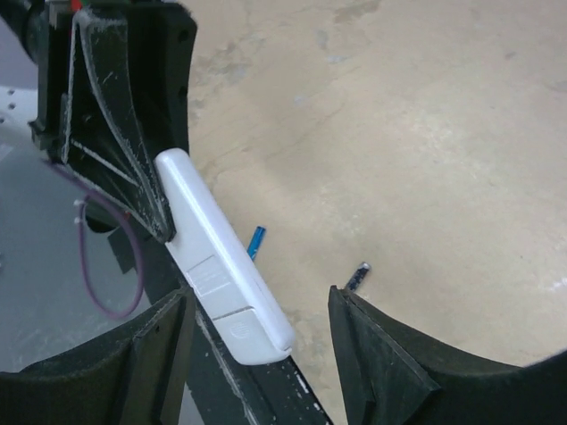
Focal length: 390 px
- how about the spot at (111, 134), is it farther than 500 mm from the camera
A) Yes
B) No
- B
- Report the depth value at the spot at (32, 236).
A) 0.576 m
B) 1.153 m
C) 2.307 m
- A
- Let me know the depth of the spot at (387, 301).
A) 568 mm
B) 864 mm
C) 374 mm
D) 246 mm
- C
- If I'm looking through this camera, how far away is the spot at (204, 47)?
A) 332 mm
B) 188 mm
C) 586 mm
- C
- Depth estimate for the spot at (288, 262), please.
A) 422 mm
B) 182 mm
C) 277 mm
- A
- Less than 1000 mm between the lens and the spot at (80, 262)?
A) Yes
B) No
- A
